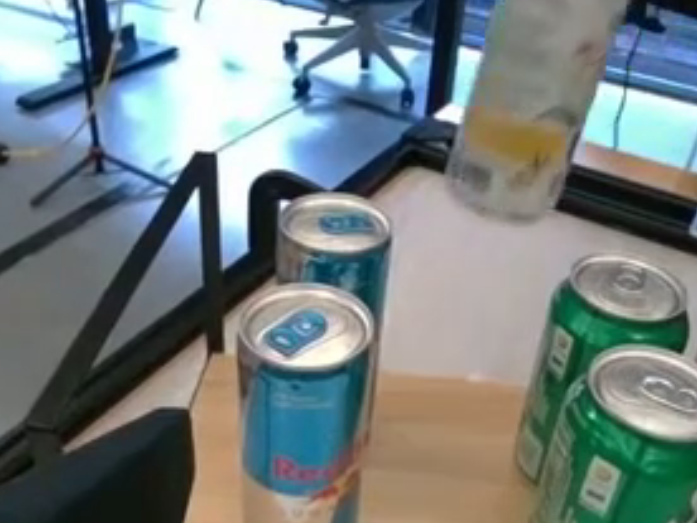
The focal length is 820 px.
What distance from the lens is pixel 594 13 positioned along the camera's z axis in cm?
34.3

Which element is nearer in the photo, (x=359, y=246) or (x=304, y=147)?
(x=359, y=246)

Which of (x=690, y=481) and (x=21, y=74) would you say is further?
(x=21, y=74)

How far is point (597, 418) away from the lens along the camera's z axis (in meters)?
0.30

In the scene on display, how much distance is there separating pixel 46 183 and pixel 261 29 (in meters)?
1.57

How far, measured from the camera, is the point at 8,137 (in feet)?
8.96

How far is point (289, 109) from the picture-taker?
3.11 metres

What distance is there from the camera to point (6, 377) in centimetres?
180.7

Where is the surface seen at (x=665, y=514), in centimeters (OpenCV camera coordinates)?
(12.0, 9.6, 29.9)

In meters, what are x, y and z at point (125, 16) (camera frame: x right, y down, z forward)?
(-0.986, -1.083, 3.744)

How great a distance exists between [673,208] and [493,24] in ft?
1.53

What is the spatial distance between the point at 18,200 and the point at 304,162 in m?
0.89

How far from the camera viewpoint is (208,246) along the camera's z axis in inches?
18.01

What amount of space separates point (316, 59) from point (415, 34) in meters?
0.42

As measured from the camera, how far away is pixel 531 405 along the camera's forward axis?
1.335ft

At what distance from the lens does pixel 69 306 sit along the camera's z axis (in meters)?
2.02
